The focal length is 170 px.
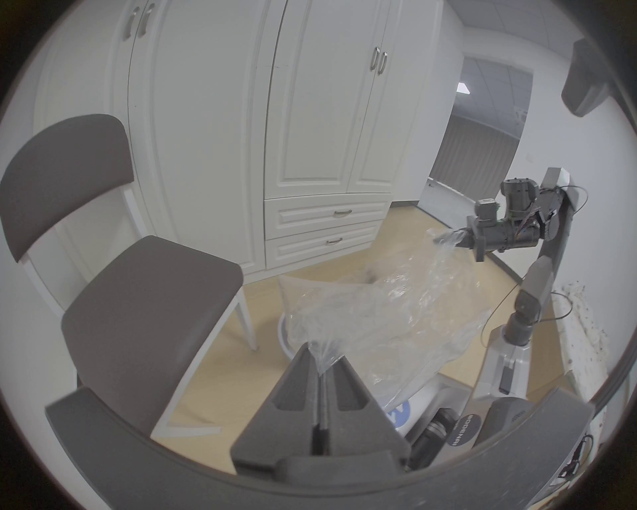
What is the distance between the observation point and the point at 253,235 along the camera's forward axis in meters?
0.677

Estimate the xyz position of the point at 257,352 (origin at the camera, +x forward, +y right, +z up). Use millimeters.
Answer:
(595, -238, -376)

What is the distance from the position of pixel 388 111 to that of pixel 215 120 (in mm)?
699

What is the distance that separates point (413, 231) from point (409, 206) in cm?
91.3

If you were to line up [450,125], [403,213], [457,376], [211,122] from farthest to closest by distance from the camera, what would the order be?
[450,125] > [403,213] > [457,376] > [211,122]

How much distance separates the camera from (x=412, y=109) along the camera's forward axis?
25.15 inches

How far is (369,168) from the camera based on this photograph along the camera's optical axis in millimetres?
770

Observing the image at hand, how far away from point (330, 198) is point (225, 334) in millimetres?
743

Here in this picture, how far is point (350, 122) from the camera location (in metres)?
0.561

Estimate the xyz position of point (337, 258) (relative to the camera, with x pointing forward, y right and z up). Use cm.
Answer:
(111.0, 12.1, -1.5)

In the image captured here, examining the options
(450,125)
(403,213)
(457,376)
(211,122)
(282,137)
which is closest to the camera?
(211,122)

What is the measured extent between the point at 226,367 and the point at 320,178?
828 mm

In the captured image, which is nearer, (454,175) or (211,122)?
(211,122)

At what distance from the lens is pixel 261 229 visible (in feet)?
2.231

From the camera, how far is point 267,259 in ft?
2.638

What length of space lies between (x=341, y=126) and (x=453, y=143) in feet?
22.208

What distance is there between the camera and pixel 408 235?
1.561 m

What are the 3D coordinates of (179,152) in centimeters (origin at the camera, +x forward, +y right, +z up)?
(35.4, -38.8, 29.1)

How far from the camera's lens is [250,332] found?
1.657 feet

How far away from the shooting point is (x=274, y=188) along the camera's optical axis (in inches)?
23.41

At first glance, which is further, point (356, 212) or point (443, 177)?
point (443, 177)

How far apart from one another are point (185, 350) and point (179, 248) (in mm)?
270

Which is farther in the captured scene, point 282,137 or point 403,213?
point 403,213
